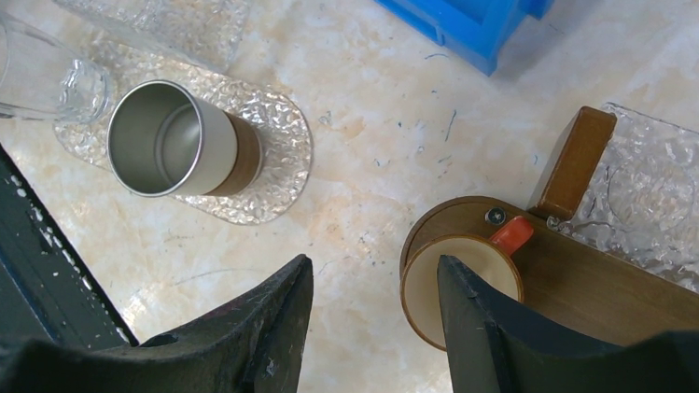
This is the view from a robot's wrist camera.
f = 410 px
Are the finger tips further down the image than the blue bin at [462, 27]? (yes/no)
yes
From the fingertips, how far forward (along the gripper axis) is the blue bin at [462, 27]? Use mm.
164 mm
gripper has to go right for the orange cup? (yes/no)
yes
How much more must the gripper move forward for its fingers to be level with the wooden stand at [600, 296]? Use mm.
38 mm
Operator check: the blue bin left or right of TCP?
right
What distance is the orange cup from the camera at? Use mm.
214 mm
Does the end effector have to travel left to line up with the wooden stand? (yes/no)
no
